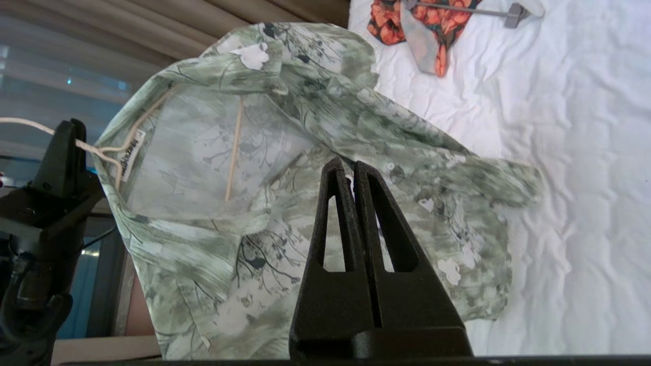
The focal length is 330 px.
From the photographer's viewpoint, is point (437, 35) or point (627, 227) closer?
point (627, 227)

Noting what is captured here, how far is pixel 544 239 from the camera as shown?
60.3 cm

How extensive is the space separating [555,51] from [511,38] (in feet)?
0.366

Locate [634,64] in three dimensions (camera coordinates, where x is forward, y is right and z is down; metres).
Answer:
(0.543, 0.522, -0.200)

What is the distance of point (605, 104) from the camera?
0.567 metres

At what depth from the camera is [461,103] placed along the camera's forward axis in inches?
31.79

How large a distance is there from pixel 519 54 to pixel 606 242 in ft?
1.391

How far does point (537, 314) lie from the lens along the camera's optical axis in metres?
0.582

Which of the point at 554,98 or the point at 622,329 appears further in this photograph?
the point at 554,98

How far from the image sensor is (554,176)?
61.9 cm

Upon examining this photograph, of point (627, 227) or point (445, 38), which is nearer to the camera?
point (627, 227)

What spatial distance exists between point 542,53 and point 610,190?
12.22 inches

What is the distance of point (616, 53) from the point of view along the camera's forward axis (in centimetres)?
56.7

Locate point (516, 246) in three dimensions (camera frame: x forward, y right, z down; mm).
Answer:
(629, 372, 123)

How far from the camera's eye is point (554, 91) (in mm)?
639

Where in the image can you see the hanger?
(235, 153)

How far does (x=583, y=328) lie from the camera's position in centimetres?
53.3

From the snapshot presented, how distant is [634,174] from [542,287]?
238 millimetres
